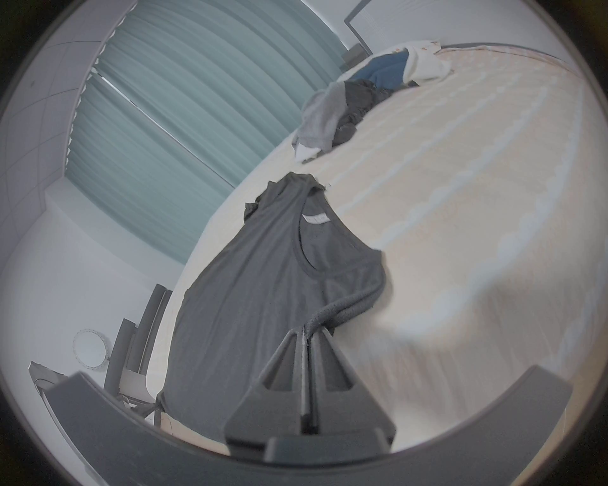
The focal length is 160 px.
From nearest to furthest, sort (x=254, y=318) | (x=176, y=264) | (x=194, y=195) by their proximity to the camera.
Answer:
(x=254, y=318) < (x=194, y=195) < (x=176, y=264)

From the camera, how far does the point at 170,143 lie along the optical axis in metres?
1.189

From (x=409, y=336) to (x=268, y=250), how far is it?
21.6 cm

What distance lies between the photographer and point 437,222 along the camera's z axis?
0.112 m

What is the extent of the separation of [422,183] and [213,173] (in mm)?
1847

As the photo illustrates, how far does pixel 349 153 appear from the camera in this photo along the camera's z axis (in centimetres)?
28.1

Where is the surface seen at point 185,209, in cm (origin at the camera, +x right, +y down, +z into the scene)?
(-145.3, -41.4, 172.5)

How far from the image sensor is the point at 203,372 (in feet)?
0.637

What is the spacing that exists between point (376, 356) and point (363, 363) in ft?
0.033

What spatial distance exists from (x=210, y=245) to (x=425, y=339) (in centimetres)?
74.3

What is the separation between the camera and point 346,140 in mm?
321

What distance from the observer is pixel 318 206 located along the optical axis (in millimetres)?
235

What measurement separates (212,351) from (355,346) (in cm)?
22.4

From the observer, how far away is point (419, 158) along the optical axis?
0.159m

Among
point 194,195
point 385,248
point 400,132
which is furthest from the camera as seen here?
point 194,195

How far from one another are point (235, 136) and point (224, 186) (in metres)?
0.544

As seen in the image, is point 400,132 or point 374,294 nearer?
point 374,294

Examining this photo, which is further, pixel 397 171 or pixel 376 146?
pixel 376 146

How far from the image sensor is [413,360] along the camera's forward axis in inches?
3.02

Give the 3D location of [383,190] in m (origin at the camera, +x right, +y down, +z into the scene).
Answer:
(0.092, -0.062, 0.175)

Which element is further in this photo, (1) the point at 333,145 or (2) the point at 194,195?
(2) the point at 194,195

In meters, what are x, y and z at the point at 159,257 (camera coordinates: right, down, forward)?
(-2.200, 0.221, 1.996)

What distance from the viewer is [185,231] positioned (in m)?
1.940
